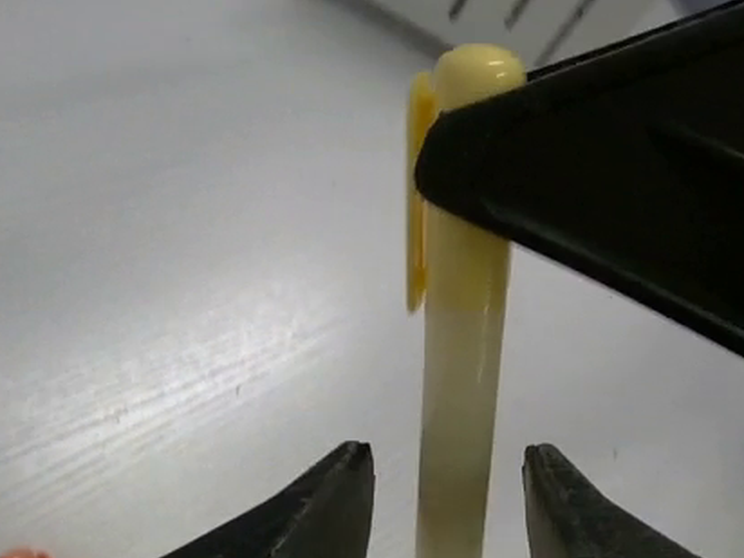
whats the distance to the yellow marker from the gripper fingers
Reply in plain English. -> The distance separating the yellow marker from the fingertips is 4.8 centimetres.
